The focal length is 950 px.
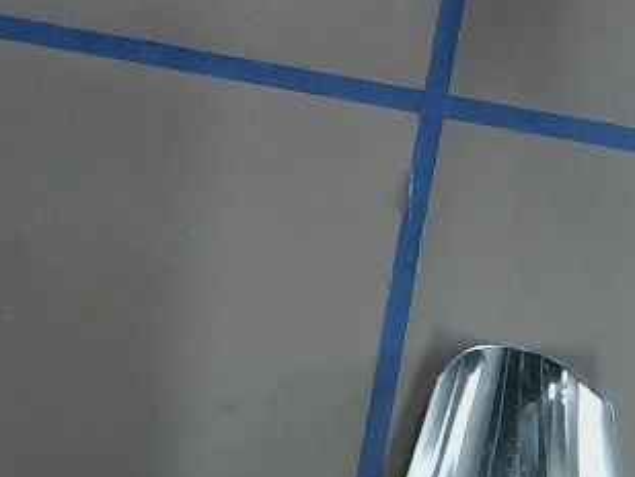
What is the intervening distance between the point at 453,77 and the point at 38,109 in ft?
0.574

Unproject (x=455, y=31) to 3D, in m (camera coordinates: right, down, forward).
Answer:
(0.058, -0.088, 0.400)

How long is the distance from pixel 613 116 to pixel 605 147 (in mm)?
14

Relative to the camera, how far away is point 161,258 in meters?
0.396

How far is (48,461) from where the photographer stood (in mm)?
396

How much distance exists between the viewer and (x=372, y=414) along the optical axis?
1.326 ft

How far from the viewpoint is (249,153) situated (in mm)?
396

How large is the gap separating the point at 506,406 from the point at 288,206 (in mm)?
120

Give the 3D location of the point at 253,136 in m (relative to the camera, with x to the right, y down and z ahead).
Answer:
(-0.027, -0.043, 0.396)

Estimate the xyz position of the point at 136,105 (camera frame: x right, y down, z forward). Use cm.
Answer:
(-7.6, -5.5, 39.2)

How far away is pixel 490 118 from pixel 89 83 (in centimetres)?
16.9

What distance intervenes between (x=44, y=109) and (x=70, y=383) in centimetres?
11.4

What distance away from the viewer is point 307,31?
39.5 centimetres

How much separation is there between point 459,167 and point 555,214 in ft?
0.149

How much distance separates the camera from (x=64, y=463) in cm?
39.7

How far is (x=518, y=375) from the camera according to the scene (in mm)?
398

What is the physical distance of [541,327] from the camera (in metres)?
0.407

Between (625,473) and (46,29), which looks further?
(625,473)

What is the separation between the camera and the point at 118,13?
39.0 cm
